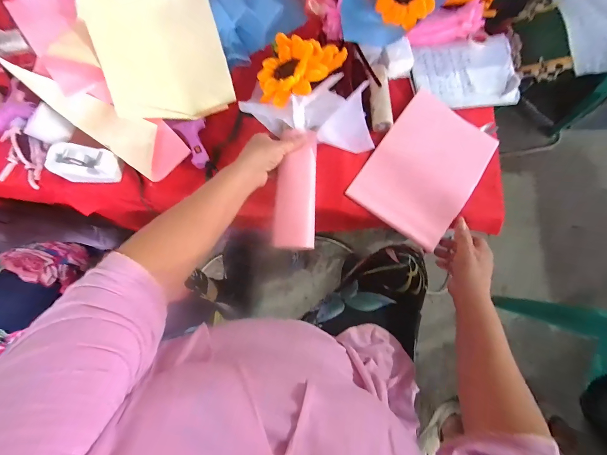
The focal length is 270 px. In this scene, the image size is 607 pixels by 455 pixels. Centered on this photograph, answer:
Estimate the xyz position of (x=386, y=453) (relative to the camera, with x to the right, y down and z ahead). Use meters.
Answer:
(0.063, 0.174, 0.205)

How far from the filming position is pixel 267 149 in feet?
1.235

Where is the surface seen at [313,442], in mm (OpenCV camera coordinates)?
(8, 163, 202)

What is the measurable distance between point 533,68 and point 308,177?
640 mm

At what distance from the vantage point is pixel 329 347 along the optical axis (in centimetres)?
37.3

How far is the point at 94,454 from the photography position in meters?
0.162

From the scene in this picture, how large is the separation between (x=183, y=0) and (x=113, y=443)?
61.5 cm

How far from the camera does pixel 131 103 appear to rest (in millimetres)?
419

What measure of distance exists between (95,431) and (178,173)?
0.383 meters

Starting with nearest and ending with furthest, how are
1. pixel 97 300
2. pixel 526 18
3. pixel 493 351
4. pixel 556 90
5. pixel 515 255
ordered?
pixel 97 300 < pixel 493 351 < pixel 526 18 < pixel 556 90 < pixel 515 255

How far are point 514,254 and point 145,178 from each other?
1.308 metres

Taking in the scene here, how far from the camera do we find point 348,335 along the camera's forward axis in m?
0.394

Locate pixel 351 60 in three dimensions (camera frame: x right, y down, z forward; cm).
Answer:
(9.4, -32.2, 51.5)

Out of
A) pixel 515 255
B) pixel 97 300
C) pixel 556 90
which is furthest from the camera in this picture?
pixel 515 255

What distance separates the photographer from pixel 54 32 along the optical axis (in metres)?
0.450

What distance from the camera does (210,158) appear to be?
1.543 feet

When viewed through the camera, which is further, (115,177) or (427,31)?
(427,31)

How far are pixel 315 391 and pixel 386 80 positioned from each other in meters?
0.514

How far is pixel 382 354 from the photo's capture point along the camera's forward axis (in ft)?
1.247

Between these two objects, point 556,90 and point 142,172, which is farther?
point 556,90

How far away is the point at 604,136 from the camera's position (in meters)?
1.002

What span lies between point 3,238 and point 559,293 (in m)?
1.614

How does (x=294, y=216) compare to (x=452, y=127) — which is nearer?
(x=294, y=216)
